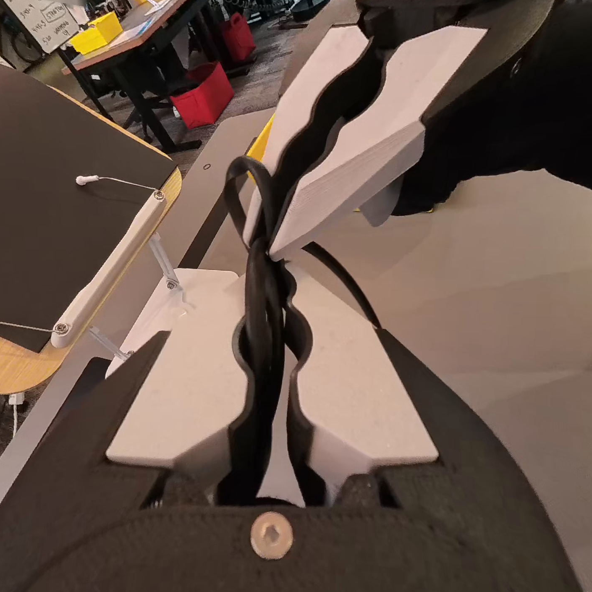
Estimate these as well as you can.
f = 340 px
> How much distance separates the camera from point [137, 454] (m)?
0.062
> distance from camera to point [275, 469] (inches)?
13.9
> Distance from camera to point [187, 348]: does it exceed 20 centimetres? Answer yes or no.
No.
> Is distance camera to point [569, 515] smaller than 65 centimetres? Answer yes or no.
Yes.
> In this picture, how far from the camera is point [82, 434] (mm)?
64
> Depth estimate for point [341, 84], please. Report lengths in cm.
13.7
